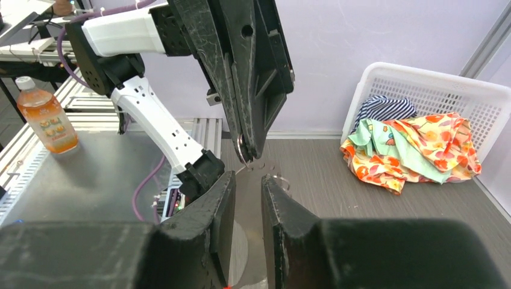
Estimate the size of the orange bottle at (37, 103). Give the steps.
True size ≈ 20.2 cm
Opposite edges: (20, 77), (67, 150)
Apparent size = √((67 − 20)² + (150 − 77)²) = 87 px
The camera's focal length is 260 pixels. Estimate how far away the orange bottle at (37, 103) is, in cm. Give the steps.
Distance = focal length × true size ÷ apparent size = 260 × 20.2 ÷ 87 = 60.4 cm
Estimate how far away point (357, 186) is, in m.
0.682
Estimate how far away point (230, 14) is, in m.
0.166
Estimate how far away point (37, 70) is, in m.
1.087
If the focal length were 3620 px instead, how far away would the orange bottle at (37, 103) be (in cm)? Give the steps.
Distance = focal length × true size ÷ apparent size = 3620 × 20.2 ÷ 87 = 840.5 cm
